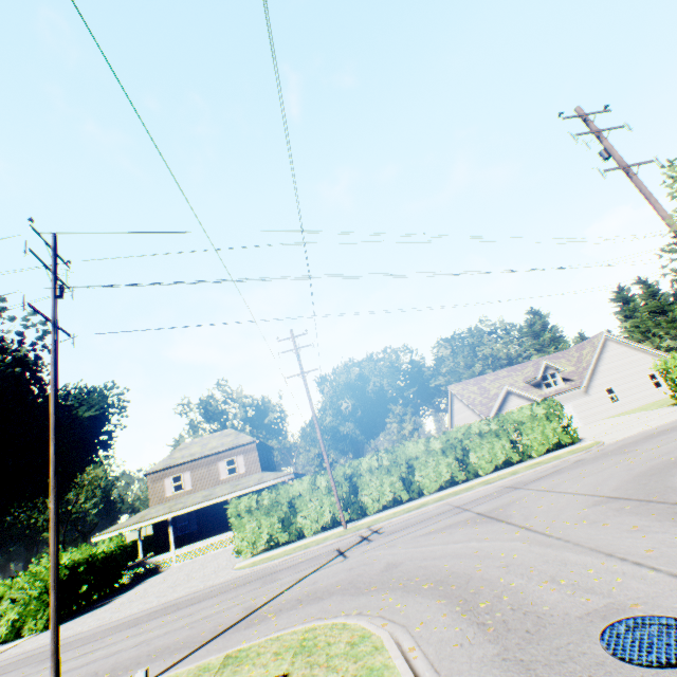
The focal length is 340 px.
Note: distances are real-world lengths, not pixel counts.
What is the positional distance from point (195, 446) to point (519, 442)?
29065 mm

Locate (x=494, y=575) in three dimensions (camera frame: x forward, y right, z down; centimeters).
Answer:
(718, 331, 504)

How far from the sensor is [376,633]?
6.25 metres

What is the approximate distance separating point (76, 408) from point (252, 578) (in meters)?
40.9

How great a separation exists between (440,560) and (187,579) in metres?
16.8

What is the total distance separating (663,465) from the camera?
36.2ft

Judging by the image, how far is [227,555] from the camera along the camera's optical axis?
23.0 m

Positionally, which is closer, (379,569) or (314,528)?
(379,569)

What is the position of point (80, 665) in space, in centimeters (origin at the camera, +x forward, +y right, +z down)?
(1016, -773, 983)

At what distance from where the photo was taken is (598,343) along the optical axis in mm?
34438

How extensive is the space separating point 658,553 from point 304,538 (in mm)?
16875

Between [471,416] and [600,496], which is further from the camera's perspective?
[471,416]

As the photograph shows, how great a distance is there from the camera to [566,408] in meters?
32.5

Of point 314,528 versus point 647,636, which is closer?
point 647,636

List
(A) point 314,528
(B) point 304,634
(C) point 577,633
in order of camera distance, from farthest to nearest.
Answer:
(A) point 314,528 → (B) point 304,634 → (C) point 577,633

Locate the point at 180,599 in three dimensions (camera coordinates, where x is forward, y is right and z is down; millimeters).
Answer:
(14539, -6792, 11200)

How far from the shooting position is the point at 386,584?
28.4 feet

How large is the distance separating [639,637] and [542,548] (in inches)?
149

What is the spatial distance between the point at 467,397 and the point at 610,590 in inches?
1232

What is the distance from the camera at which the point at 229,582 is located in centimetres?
1479

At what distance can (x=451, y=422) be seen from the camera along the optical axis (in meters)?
40.9

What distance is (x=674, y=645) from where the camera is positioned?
3.96 m

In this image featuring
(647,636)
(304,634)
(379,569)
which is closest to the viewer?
(647,636)
